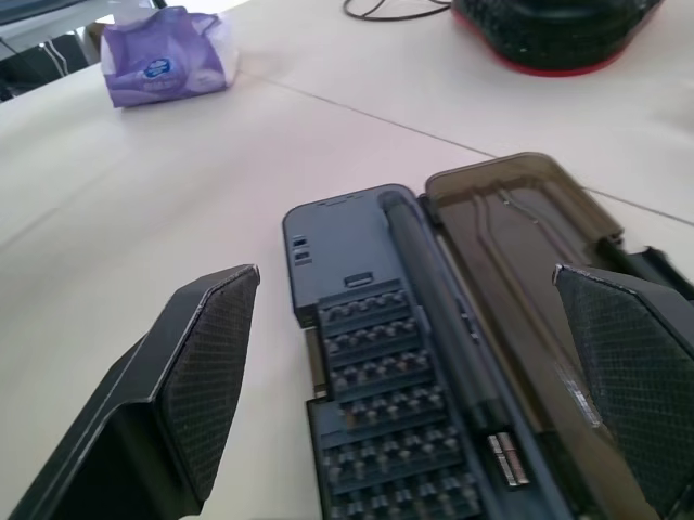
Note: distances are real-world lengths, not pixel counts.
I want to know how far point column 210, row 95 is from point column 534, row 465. approximately 0.45 meters
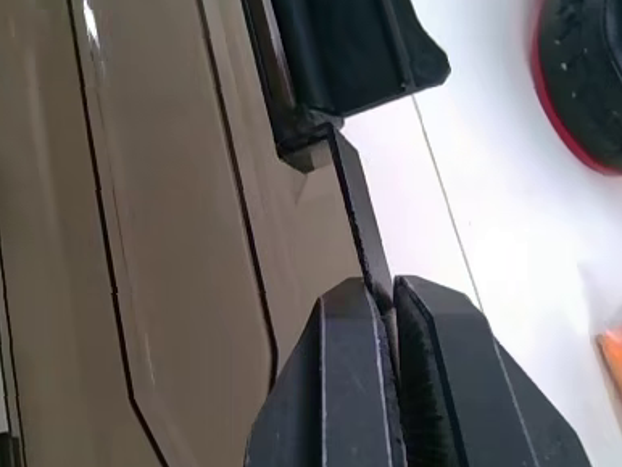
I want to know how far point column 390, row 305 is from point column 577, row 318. approximately 0.27 meters
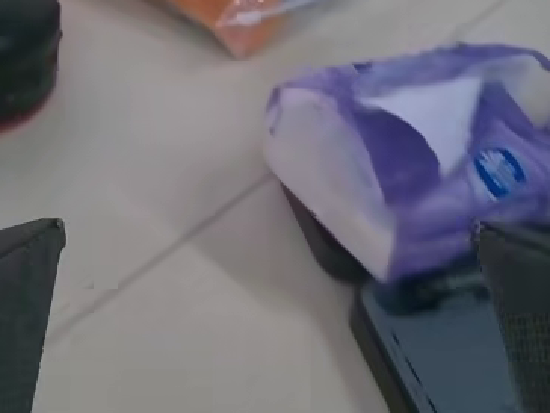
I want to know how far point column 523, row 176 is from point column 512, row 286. approximately 0.18 meters
